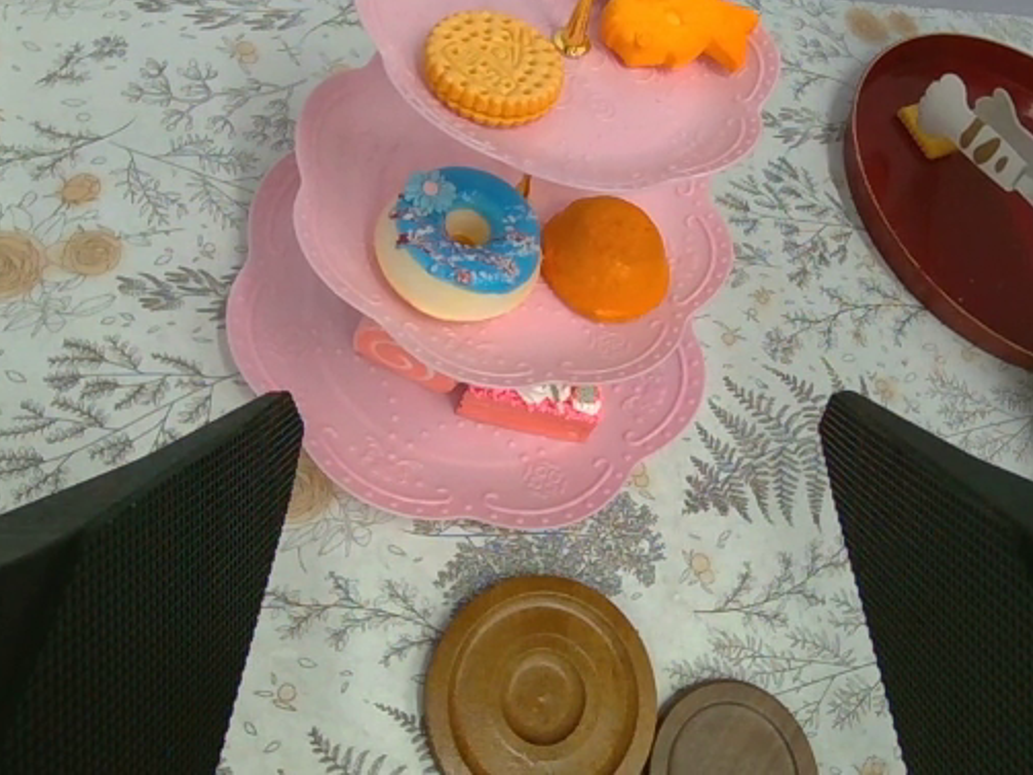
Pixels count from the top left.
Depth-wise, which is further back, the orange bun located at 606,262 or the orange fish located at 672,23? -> orange bun
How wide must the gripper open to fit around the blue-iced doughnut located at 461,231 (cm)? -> 6.7
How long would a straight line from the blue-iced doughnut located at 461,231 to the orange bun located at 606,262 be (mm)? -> 65
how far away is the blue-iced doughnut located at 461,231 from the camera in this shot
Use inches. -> 14.3
